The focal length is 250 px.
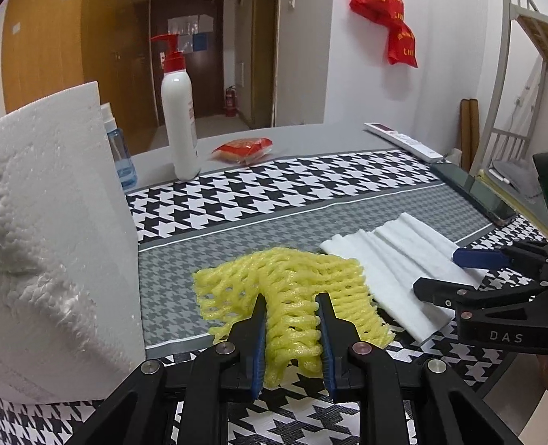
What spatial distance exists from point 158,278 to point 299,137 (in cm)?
35.6

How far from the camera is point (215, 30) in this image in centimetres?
270.5

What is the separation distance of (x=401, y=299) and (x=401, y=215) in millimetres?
114

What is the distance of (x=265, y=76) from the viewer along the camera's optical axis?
2382mm

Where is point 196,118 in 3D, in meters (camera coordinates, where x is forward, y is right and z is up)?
(3.458, -1.198, 1.600)

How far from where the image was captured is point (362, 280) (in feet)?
0.493

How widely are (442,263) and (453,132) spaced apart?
2203 millimetres

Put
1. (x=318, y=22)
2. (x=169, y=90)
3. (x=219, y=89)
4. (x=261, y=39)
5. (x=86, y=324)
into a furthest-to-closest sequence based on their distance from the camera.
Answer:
(x=219, y=89) > (x=261, y=39) > (x=318, y=22) > (x=169, y=90) > (x=86, y=324)

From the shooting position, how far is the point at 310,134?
0.463 meters

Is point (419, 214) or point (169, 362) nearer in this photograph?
point (169, 362)

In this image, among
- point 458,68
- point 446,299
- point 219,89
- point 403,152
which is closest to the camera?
point 446,299

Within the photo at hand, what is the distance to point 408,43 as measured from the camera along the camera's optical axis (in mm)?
1013

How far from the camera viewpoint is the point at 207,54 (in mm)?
2902

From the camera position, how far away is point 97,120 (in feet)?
0.468

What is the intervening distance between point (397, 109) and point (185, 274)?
5.544 ft

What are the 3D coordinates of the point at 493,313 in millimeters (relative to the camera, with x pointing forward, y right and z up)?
(89, 119, -48)

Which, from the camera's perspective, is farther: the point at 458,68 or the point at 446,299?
the point at 458,68

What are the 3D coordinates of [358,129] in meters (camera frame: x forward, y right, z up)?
(0.507, 0.185, 0.209)

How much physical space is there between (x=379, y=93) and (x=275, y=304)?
5.186 feet

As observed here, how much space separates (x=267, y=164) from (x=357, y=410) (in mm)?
313

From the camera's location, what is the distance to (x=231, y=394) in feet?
0.199

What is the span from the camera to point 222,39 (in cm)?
283.1

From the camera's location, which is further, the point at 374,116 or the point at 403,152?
the point at 374,116
